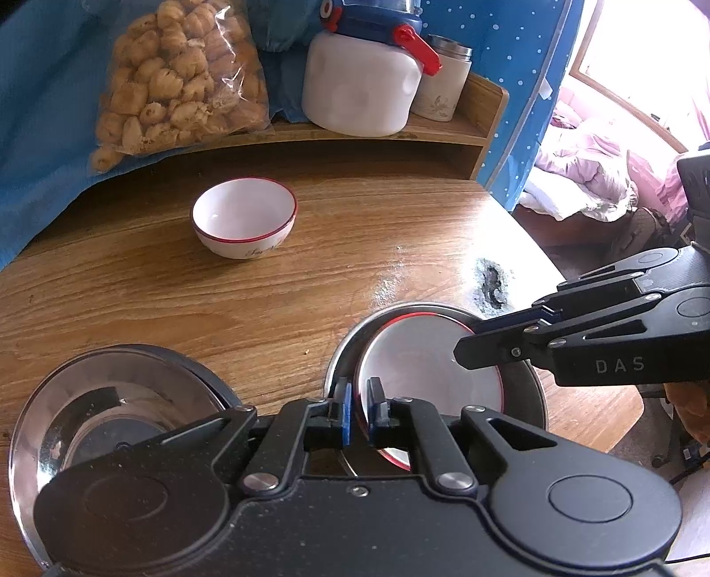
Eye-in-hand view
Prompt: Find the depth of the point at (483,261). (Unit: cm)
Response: 30.8 centimetres.

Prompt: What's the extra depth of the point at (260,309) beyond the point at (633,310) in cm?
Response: 13.0 centimetres.

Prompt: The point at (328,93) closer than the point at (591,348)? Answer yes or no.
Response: No.

